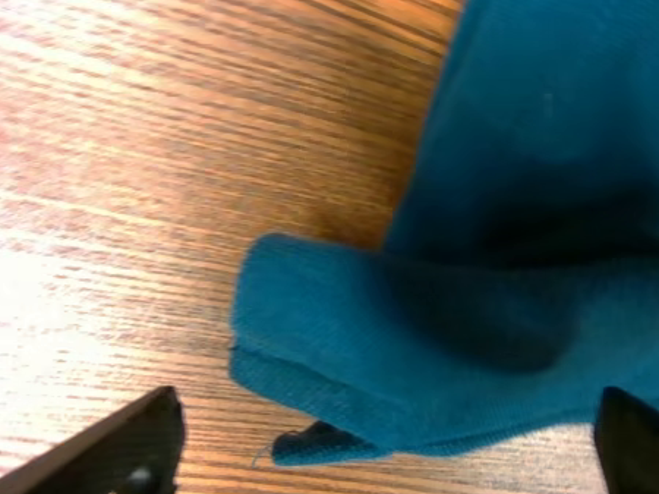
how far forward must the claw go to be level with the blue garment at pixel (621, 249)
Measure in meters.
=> Roughly 0.049 m ahead of the tips.
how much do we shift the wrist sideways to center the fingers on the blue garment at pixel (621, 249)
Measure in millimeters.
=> For the blue garment at pixel (621, 249): 65 mm to the right.
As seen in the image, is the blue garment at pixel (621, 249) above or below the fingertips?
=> The blue garment at pixel (621, 249) appears above the fingertips in the image.
